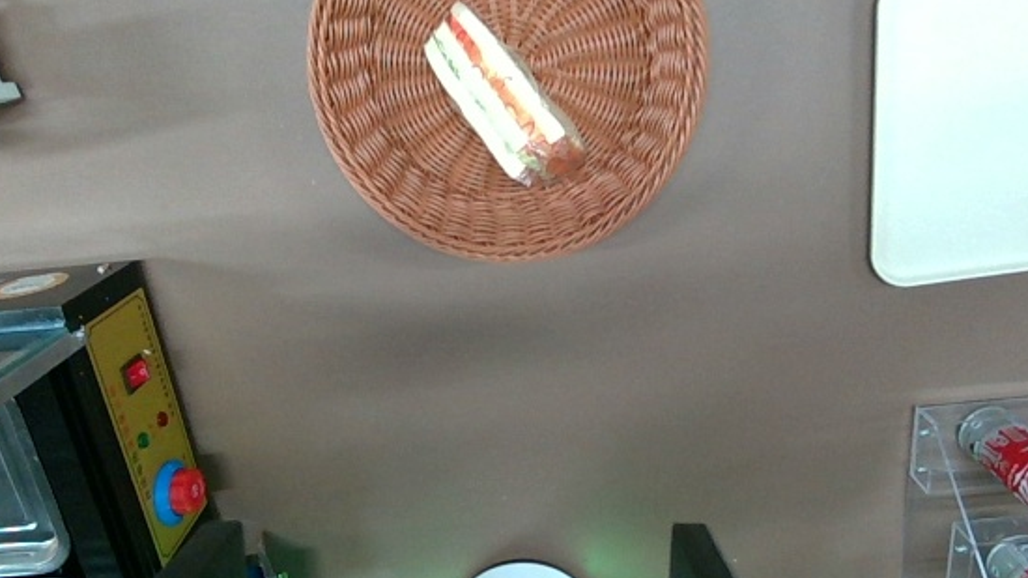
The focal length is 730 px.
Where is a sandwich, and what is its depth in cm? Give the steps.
Pixel: (503, 96)
Edges: (437, 24), (563, 178)
Apparent span = √((563 - 437)² + (178 - 24)²) = 199 px
Physical span ≈ 14.5 cm
Distance = focal length · physical span / apparent span = 730 · 14.5 / 199 = 53.2 cm
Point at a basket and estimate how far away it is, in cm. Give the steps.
Pixel: (384, 124)
Edges: (307, 52), (707, 52)
Apparent span = 707 - 307 = 400 px
Physical span ≈ 29.3 cm
Distance = focal length · physical span / apparent span = 730 · 29.3 / 400 = 53.5 cm
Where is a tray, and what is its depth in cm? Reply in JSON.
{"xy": [987, 124], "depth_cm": 58.7}
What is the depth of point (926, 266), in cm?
62.9
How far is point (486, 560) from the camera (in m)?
0.758
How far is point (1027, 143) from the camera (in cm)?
59.2
